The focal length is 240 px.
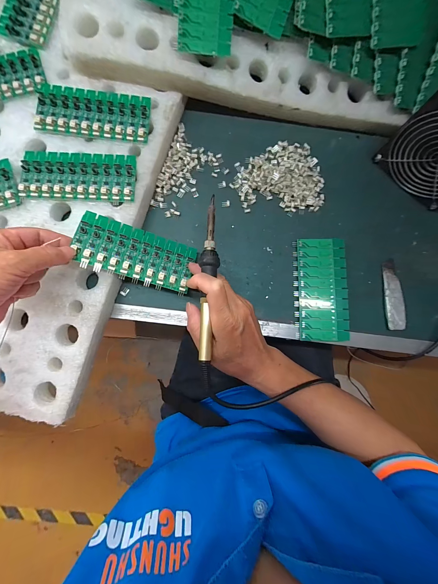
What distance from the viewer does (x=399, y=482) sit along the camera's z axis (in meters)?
0.222

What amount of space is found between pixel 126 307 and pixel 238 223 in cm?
19.4

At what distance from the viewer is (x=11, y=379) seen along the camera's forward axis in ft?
0.894

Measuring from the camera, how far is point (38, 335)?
0.911 ft

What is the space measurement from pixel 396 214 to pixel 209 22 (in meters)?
0.344

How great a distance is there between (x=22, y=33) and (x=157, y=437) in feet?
2.073

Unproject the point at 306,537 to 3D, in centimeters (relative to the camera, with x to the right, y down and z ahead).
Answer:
(6.5, 18.3, 17.6)

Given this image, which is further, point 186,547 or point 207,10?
point 207,10

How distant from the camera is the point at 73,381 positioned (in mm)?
275

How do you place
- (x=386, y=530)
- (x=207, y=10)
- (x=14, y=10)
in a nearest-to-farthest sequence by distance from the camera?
(x=386, y=530) < (x=207, y=10) < (x=14, y=10)

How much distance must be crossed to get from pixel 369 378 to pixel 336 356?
312 mm

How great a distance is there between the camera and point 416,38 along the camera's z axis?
0.291 metres

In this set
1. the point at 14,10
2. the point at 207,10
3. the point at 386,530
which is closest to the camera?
the point at 386,530

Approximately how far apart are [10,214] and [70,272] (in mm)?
103

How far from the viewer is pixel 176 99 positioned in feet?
1.033

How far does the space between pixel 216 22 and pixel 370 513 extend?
1.697ft

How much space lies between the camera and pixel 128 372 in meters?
1.025

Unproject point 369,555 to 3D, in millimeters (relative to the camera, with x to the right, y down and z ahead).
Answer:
(106, 185, 166)

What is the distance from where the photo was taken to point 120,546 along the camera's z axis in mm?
186

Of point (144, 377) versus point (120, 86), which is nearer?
point (120, 86)

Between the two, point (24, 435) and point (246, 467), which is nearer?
point (246, 467)

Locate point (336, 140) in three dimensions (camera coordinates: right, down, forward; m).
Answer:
(0.175, -0.225, 0.350)

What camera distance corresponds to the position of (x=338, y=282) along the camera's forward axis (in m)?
0.318
